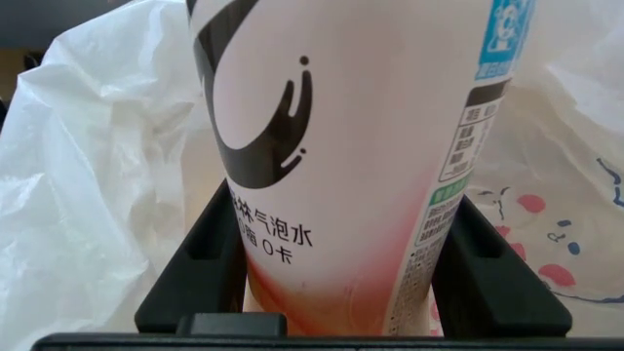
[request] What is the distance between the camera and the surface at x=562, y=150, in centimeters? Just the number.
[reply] 18.8
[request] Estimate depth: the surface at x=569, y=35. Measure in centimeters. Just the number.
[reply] 14.7
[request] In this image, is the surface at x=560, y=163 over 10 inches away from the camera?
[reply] no
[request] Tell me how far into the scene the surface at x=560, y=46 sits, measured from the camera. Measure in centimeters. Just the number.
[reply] 15.2
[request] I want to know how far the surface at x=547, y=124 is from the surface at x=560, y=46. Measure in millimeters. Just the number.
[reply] 48
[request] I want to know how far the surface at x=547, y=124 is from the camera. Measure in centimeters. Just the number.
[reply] 18.3
